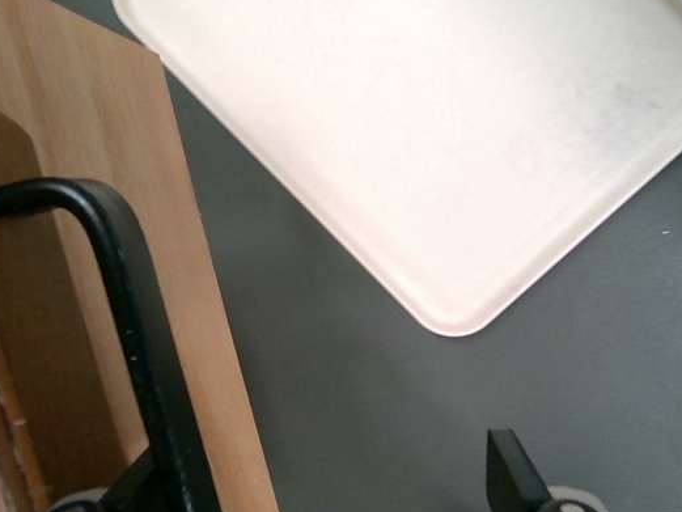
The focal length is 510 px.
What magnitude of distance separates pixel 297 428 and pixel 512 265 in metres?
0.22

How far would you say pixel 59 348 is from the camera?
144mm

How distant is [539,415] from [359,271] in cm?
17.7

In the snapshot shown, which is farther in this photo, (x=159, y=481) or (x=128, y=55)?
(x=128, y=55)

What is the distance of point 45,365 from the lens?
0.14m

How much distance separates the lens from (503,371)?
375mm

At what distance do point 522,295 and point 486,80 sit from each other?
0.15 metres

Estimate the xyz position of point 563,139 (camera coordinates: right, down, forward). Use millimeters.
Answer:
(153, -80, 341)

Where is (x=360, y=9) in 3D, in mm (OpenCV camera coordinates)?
(14, -174, 359)

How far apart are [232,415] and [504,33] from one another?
0.30 meters

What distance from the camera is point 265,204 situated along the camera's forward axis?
39.7 centimetres

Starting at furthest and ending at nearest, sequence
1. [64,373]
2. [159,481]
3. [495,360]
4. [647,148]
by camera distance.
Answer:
[495,360], [647,148], [64,373], [159,481]

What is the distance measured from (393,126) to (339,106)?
1.66 inches

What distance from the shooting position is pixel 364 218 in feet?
1.25

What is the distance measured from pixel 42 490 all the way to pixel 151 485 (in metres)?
0.03

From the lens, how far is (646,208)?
33.6 centimetres

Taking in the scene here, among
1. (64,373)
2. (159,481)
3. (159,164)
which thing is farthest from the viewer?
(159,164)

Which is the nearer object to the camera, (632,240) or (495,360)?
(632,240)

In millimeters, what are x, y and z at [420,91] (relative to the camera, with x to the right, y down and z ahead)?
(57, -117, 358)

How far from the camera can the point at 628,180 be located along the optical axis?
0.34m

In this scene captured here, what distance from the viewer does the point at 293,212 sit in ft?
1.29

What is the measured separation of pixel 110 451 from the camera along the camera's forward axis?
5.96 inches

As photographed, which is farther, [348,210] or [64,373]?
[348,210]
